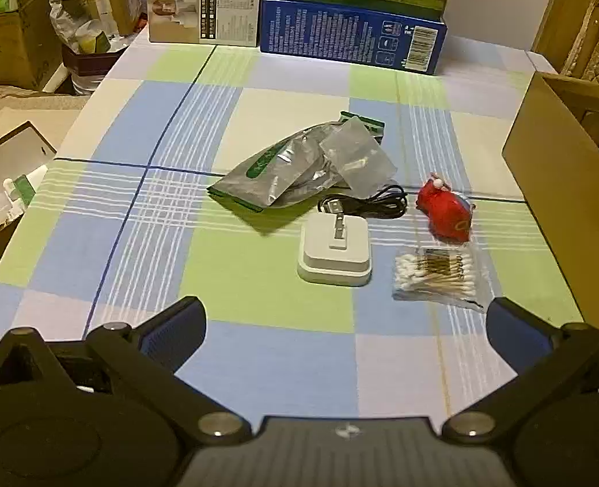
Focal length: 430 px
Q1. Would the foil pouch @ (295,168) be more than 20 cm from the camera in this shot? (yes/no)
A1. Yes

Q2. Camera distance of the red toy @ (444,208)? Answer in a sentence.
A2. The camera is 39.2 cm from the red toy @ (444,208).

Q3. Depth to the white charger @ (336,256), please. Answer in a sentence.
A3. The white charger @ (336,256) sits about 35.9 cm away.

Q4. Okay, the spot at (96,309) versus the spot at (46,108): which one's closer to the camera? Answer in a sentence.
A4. That's the spot at (96,309).

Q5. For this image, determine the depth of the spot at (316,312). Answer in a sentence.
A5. That's 35.5 cm.

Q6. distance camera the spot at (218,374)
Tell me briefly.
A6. Roughly 31.2 cm.

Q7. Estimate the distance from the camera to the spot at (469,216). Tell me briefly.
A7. About 39.2 cm.

